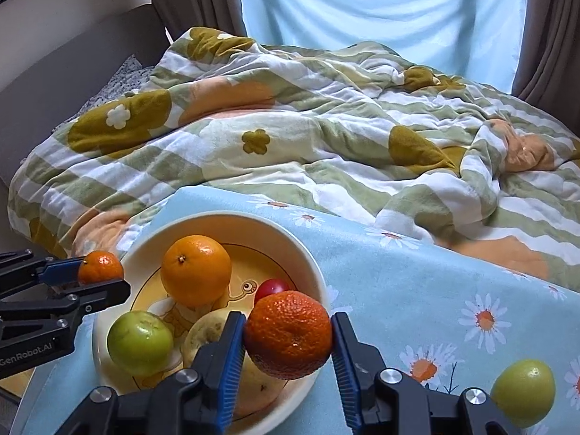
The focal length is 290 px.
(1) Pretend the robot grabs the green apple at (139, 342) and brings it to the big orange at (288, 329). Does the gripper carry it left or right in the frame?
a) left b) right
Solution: b
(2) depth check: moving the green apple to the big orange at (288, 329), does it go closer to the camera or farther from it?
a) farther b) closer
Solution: b
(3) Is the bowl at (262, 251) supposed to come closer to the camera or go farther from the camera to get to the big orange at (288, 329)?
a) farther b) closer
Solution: b
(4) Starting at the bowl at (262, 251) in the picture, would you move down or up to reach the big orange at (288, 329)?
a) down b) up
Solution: a
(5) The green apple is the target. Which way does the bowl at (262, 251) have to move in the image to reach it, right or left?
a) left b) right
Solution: a
